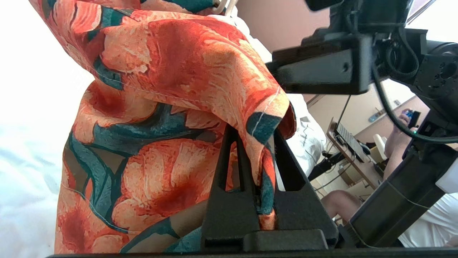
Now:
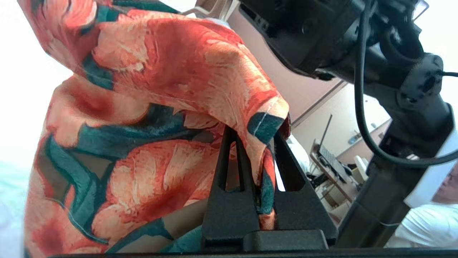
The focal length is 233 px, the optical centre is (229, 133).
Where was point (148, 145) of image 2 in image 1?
[156, 143]
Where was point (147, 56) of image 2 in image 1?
[150, 58]
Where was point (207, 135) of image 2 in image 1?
[210, 135]
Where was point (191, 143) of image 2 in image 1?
[196, 142]
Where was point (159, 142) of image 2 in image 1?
[166, 141]
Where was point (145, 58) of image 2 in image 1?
[148, 60]
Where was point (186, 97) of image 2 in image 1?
[189, 97]
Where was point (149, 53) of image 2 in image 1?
[152, 55]
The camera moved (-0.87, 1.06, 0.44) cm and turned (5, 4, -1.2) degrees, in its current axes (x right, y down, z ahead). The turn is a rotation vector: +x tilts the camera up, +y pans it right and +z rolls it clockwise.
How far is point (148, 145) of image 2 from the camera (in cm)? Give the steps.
In image 1: (156, 143)
Lens distortion: small
Without the rotation = (156, 143) rotated by (-5, -4, 1.2) degrees = (137, 162)
Shift in y = 162 - 145 = 17 px
Pixels from centre = 162 - 133 = 29 px
Depth = (focal length * move down - pixels from centre * move ahead) / shift = (233 * 1.06 - 29 * 0.44) / 17 = (246.98 - 12.76) / 17 = 234.22 / 17 = 13.8 cm
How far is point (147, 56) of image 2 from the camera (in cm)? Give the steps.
In image 1: (150, 58)
Lens distortion: small
Without the rotation = (150, 58) rotated by (-5, -4, 1.2) degrees = (135, 76)
Shift in y = 76 - 56 = 20 px
Pixels from centre = 76 - 133 = -57 px
Depth = (focal length * move down - pixels from centre * move ahead) / shift = (233 * 1.06 - (-57) * 0.44) / 20 = (246.98 - (-25.08)) / 20 = 272.06 / 20 = 13.6 cm
